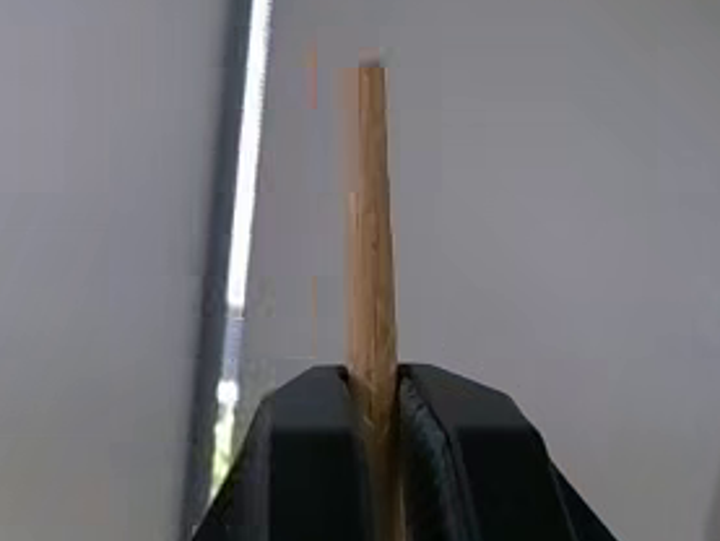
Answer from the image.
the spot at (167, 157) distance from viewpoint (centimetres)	90.4
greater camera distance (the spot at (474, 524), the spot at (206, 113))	spot at (206, 113)
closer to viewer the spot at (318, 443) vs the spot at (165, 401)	spot at (318, 443)
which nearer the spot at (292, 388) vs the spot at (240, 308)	spot at (292, 388)
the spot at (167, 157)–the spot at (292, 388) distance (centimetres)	84.0
